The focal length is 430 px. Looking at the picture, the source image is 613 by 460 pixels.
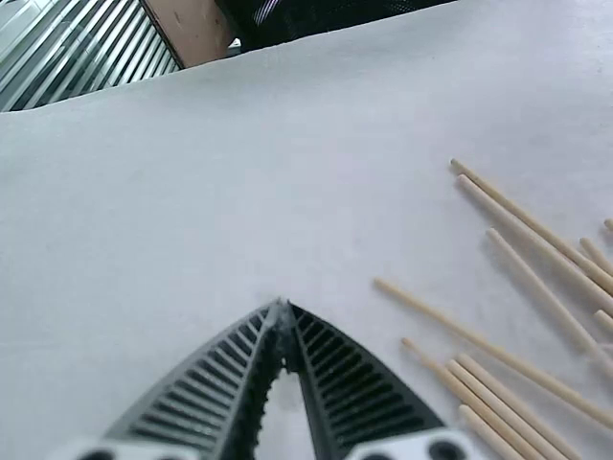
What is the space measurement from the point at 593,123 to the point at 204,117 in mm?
300

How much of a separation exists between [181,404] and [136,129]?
1.238 feet

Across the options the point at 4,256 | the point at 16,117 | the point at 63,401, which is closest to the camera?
the point at 63,401

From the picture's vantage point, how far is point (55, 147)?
0.439 metres

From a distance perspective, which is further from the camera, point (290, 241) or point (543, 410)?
point (290, 241)

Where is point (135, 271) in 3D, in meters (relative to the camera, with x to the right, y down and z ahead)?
(-0.117, 0.028, 0.294)

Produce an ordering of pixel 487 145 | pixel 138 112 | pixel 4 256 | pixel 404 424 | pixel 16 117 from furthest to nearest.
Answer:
pixel 16 117 > pixel 138 112 > pixel 4 256 > pixel 487 145 > pixel 404 424

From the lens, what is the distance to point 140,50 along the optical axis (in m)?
0.969

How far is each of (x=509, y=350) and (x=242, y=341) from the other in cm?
13.7

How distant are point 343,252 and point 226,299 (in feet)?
0.246

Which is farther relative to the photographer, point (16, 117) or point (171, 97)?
point (16, 117)

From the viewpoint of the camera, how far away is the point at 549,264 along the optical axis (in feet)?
0.703

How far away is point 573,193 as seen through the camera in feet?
0.775

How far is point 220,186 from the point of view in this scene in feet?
1.069

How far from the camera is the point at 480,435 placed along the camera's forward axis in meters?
0.176

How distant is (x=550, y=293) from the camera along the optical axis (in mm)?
205

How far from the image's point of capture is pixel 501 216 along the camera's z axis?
240mm

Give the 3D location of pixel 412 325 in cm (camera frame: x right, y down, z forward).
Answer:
(5.2, 4.7, 21.5)

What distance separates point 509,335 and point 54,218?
1.145 feet

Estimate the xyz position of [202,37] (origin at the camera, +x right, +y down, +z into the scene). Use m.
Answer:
(-0.273, -0.500, 1.126)

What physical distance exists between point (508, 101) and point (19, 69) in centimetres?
67.5

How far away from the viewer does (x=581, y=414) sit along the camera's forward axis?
0.563 feet

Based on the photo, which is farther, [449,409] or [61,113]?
[61,113]
